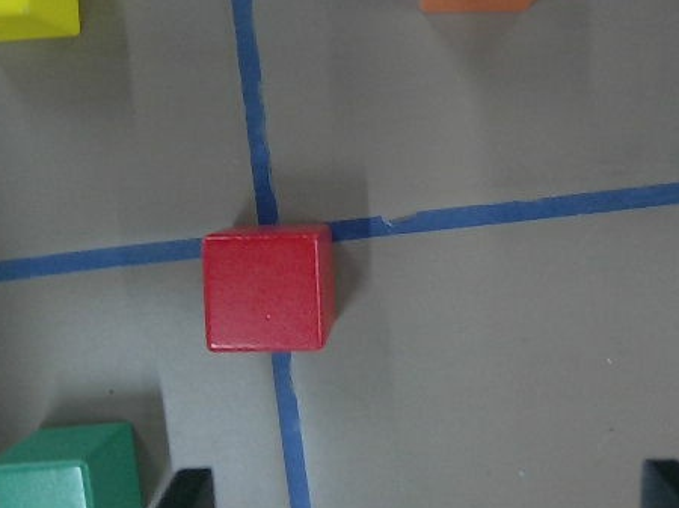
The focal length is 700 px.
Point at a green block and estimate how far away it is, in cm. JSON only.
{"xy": [61, 493], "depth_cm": 29.5}
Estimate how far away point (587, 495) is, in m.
0.336
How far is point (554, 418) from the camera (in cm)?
33.4
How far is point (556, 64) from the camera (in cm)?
32.2
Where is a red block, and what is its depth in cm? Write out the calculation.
Pixel: (269, 275)
Endpoints: (266, 226), (270, 350)
Apparent span = √((270 − 266)² + (350 − 226)²) = 124 px
Actual span ≈ 5.1 cm
Depth = focal length × actual span ÷ apparent span = 700 × 5.1 ÷ 124 = 28.8 cm
